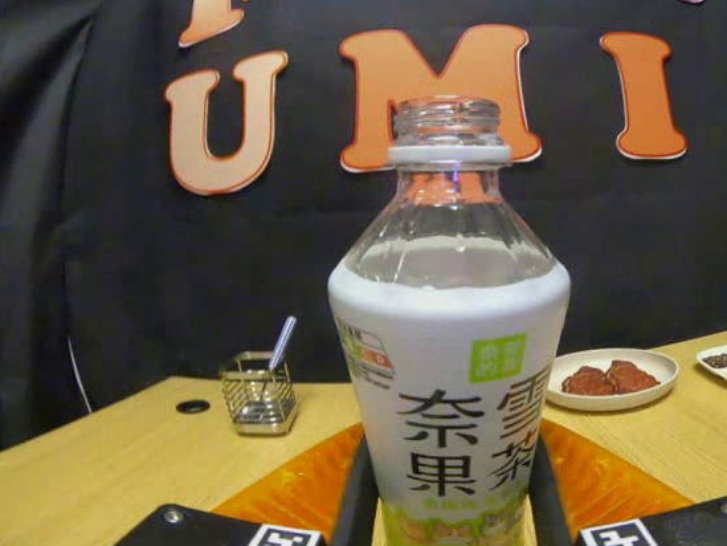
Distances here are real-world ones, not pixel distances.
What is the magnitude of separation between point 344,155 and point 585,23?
0.552m

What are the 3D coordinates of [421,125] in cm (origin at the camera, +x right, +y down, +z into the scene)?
(1.2, -3.7, 9.0)

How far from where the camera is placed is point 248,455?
384mm

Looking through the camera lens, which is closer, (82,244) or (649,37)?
(649,37)

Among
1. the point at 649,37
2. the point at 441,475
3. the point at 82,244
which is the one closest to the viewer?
the point at 441,475

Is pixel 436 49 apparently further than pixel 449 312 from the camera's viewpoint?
Yes

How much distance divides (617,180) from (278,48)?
27.22 inches

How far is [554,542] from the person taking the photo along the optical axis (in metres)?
0.069

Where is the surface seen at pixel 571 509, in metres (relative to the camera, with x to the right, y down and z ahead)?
(0.045, 0.067, 0.081)

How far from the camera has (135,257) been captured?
2.635 ft

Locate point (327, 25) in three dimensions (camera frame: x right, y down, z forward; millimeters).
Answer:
(-93, -529, 699)

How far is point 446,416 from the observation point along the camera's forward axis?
0.091m

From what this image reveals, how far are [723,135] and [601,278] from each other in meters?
0.442

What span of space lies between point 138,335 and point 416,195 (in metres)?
0.877

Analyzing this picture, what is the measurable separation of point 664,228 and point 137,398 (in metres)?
0.914

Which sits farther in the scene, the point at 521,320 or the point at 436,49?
the point at 436,49

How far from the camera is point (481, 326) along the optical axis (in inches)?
3.16

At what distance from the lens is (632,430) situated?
330 mm

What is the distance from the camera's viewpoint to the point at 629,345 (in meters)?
0.645

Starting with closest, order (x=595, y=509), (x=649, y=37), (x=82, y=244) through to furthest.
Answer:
1. (x=595, y=509)
2. (x=649, y=37)
3. (x=82, y=244)

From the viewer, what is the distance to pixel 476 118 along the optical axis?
0.287 feet

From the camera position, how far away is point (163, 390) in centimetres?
59.1

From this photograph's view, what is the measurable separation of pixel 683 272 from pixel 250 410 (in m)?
0.735
